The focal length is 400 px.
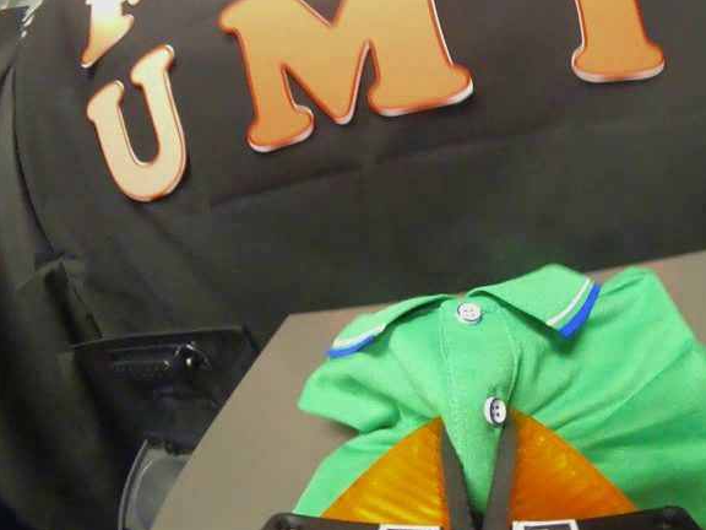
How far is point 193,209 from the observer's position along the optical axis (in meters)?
0.780

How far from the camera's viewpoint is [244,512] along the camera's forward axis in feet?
0.578

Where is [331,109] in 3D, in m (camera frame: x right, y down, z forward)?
(-0.047, -0.273, 0.590)

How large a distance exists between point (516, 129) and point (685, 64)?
30.8 centimetres

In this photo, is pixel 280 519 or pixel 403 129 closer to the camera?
pixel 280 519

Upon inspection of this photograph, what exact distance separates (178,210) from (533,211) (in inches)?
27.42

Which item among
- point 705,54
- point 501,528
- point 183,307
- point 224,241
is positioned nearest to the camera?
point 501,528

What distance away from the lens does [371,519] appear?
7.9 cm

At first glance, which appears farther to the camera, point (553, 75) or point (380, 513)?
point (553, 75)

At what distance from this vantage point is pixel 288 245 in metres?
0.753

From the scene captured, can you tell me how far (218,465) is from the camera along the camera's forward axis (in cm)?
22.0

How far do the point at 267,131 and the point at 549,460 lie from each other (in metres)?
0.665

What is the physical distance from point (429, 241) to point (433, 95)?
0.897ft

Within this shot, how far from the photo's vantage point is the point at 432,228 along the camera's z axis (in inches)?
25.60

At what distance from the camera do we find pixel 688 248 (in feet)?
1.690

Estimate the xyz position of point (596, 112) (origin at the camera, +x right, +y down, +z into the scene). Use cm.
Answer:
(33.9, -26.4, 46.9)

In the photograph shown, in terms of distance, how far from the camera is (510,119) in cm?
51.8

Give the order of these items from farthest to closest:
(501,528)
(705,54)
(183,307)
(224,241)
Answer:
(183,307) → (224,241) → (705,54) → (501,528)

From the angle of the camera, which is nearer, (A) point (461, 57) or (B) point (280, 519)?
(B) point (280, 519)

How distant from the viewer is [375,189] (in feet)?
2.106

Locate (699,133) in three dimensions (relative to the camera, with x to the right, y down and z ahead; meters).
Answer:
(0.516, -0.246, 0.418)

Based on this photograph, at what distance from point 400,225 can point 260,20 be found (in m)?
0.477

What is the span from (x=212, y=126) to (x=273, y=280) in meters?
0.360
